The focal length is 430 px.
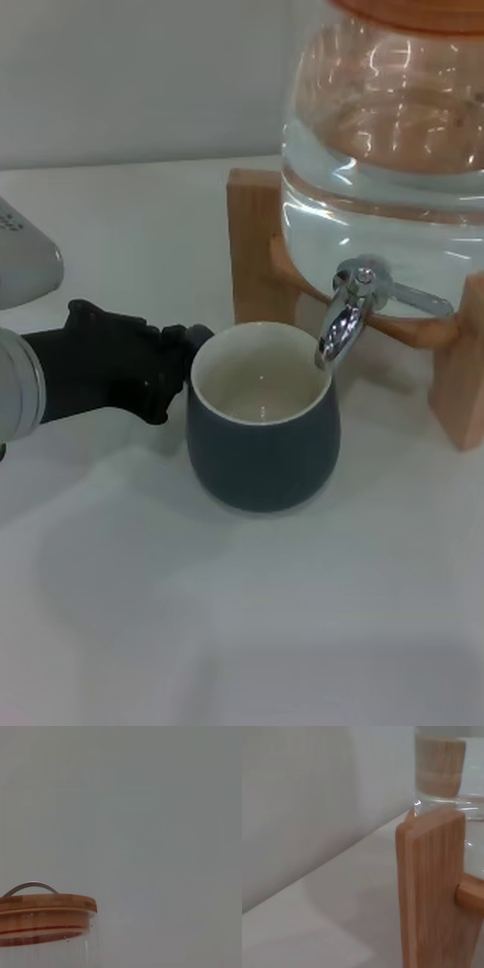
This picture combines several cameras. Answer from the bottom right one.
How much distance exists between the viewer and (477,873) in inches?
8.53

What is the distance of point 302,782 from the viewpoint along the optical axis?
0.372 metres

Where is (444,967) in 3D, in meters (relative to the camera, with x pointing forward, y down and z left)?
(0.238, 0.067, -0.046)

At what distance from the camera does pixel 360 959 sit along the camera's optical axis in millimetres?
311

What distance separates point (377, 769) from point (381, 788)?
2.3 cm

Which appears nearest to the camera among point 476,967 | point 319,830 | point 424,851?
point 424,851

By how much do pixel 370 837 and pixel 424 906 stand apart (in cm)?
25.2

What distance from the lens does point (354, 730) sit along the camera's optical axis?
15.57 inches

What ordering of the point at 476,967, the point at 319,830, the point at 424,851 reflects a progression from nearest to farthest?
1. the point at 424,851
2. the point at 476,967
3. the point at 319,830

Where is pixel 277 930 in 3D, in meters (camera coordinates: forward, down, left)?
(0.344, 0.067, 0.068)

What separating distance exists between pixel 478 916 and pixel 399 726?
26.0 cm

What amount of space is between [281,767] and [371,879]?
12.6 cm

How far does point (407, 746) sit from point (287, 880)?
191mm

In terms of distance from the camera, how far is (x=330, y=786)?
15.65 inches

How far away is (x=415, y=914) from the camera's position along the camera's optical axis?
206 mm

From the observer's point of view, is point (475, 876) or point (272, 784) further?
point (272, 784)

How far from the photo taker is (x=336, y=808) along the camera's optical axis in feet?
1.353

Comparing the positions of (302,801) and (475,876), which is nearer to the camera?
(475,876)

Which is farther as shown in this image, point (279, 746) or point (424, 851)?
point (279, 746)

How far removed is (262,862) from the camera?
0.370 m

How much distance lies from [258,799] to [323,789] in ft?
0.223

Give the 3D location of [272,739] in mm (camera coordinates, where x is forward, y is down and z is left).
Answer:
(335, -82, 69)

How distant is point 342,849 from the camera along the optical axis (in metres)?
0.440
